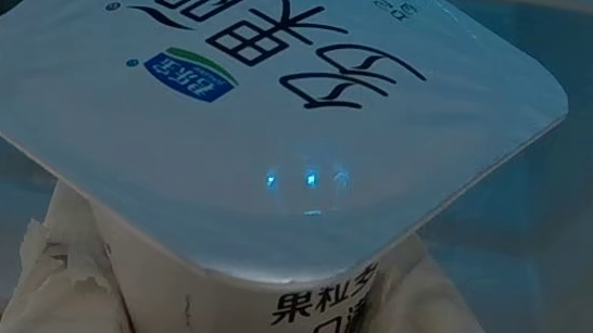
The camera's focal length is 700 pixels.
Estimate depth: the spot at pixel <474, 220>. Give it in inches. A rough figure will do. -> The depth of the spot at pixel <474, 220> is 15 inches.
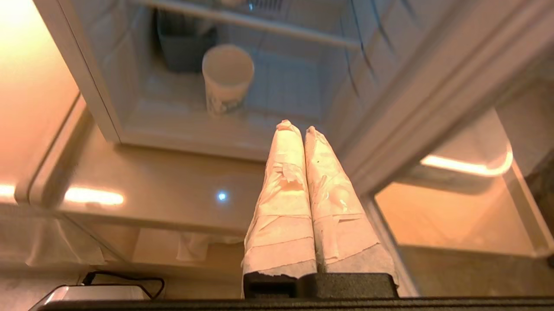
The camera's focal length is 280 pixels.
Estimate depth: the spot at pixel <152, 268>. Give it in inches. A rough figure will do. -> The depth of the spot at pixel <152, 268> is 34 inches.
